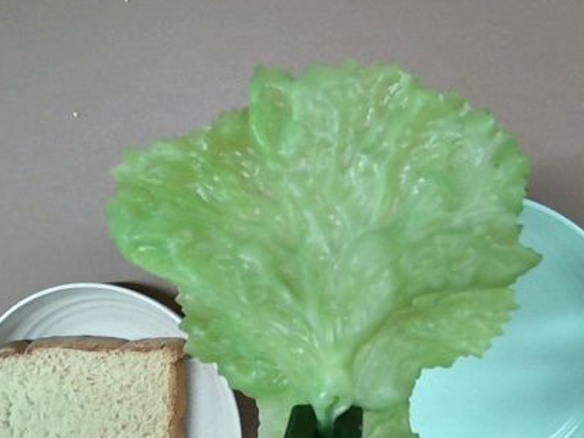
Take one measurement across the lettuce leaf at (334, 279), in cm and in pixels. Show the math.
Actual span ≈ 10.8 cm
Endpoints: (211, 364), (521, 152)
Span in the image = √((521 − 211)² + (364 − 152)²) = 376 px
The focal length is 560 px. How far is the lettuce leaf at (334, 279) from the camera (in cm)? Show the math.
Distance from the camera = focal length × actual span / span in the image = 560 × 10.8 / 376 = 16.1 cm
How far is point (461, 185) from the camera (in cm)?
15.4
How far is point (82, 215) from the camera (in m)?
0.38
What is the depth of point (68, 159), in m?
0.38
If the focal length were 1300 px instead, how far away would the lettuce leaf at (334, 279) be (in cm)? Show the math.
Distance from the camera = focal length × actual span / span in the image = 1300 × 10.8 / 376 = 37.3 cm
